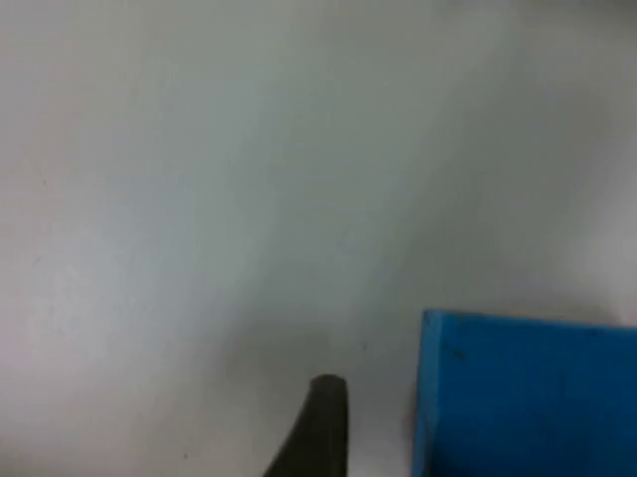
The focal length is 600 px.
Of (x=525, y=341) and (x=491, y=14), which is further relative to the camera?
(x=491, y=14)

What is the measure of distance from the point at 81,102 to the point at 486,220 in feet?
0.392

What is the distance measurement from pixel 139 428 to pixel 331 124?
0.099 metres

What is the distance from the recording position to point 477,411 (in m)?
0.115

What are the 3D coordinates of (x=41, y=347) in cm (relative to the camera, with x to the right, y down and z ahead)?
(-7.6, 2.5, 16.9)

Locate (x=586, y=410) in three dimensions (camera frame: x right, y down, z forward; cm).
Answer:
(5.0, 2.9, 11.3)

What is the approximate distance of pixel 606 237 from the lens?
16.2 cm

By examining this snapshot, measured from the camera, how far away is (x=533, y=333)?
116 millimetres

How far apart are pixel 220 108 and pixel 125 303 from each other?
0.061 m

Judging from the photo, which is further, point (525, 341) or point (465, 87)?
point (465, 87)

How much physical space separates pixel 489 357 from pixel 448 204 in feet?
0.196

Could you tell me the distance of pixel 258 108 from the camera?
0.172 meters

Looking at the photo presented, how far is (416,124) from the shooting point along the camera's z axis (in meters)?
0.168

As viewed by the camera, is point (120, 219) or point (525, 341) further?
point (120, 219)

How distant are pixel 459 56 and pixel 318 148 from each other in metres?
0.046

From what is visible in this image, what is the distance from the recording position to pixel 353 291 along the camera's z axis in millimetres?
165

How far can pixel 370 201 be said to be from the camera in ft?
0.549

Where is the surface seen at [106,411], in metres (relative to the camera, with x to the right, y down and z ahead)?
(-0.058, 0.043, 0.167)

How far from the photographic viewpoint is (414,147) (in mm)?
167

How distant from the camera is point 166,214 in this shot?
0.562 feet

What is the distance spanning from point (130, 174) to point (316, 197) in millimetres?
53
